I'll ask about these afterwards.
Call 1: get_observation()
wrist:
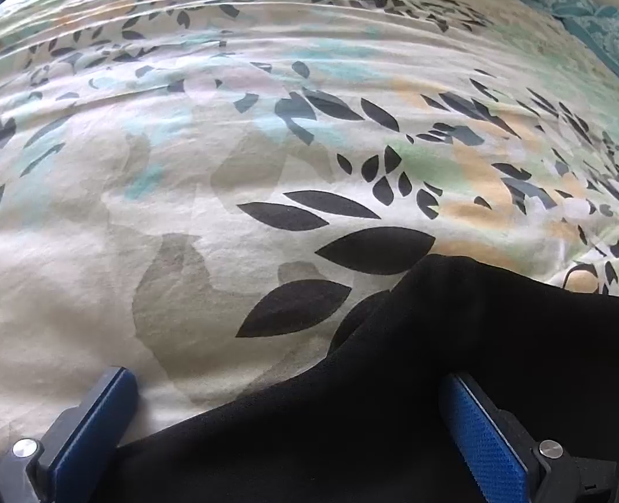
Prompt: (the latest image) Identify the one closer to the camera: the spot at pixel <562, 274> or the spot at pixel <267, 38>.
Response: spot at pixel <562, 274>

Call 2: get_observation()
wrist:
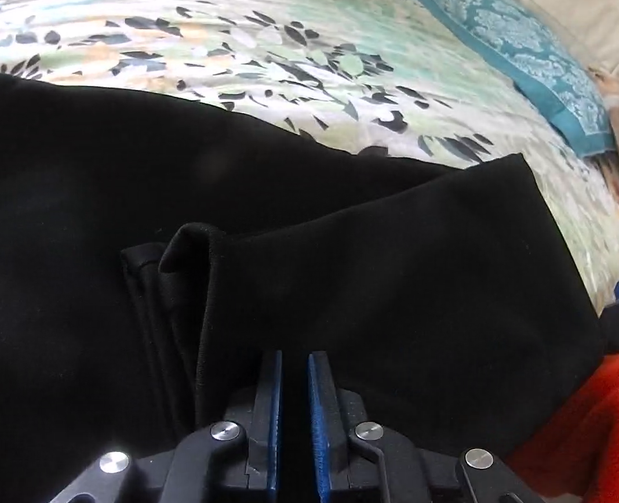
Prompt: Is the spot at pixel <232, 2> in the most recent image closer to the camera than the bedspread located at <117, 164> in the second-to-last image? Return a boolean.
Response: false

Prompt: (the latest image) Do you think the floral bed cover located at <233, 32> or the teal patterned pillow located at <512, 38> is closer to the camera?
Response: floral bed cover

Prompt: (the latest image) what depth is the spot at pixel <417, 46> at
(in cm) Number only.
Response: 47.9

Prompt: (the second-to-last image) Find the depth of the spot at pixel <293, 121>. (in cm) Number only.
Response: 18.8

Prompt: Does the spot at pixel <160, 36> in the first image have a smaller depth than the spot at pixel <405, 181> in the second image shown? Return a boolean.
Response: false

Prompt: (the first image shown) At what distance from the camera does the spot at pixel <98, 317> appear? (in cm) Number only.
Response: 11.1

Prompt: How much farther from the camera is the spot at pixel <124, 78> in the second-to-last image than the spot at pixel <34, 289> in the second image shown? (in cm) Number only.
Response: 11.5

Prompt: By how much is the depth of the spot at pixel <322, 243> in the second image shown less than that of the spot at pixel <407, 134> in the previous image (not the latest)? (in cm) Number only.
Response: 4.9

